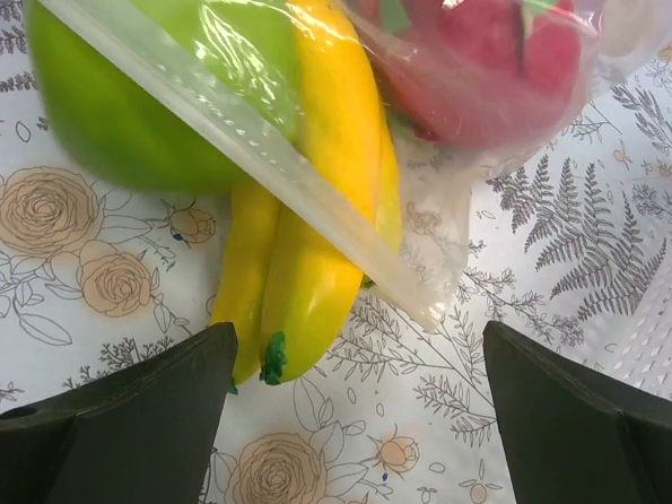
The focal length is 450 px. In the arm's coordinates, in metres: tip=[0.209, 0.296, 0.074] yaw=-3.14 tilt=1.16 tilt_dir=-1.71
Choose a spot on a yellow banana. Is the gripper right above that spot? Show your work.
Yellow banana: pixel (312, 287)
Spot straight below the gripper: (318, 350)
Offset right in the image ≈ -0.018 m
Offset up in the image ≈ 0.013 m
Image right, in the arm's axes = (cos(yaw), sin(yaw)) = (cos(-3.14), sin(-3.14)) = (-1.000, -0.002)
Image up, in the arm's axes = (-sin(yaw), cos(yaw)) = (0.002, -1.000)
Move = offset right · image right + offset up · image up = -0.018 · (-1.000, -0.002) + 0.013 · (0.002, -1.000) = (0.018, -0.013) m
Goal = tip + move = (0.209, 0.296) + (0.018, -0.013) = (0.227, 0.283) m
Distance to move = √(0.018² + (-0.013)²) = 0.022 m
Lined up (within 0.02 m)? 0.022 ≥ 0.02, so no
